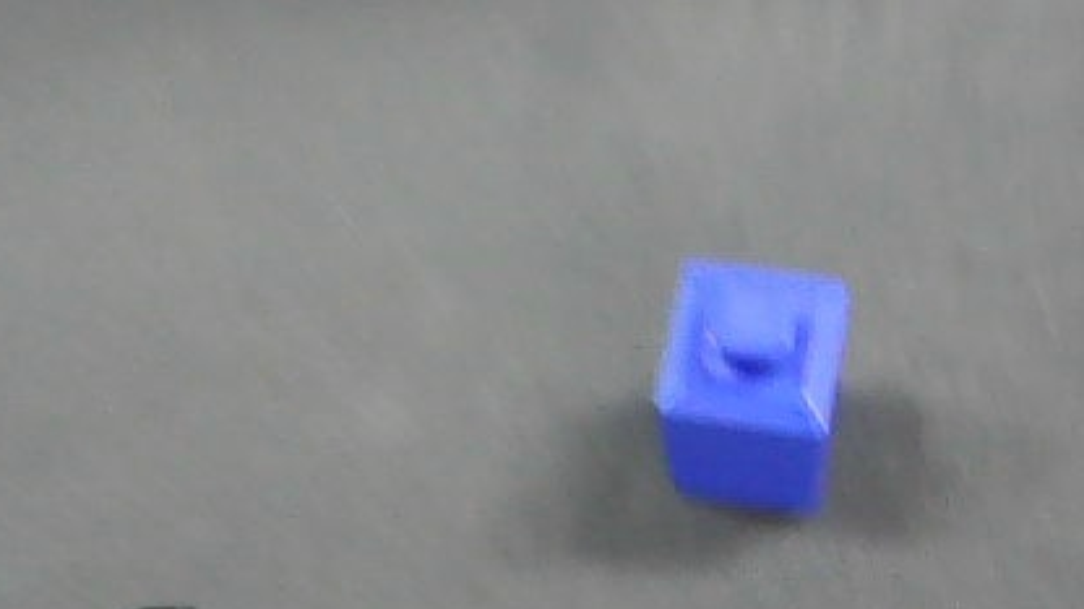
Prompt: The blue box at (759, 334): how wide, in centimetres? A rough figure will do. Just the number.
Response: 5

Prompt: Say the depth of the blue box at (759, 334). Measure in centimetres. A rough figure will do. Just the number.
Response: 33

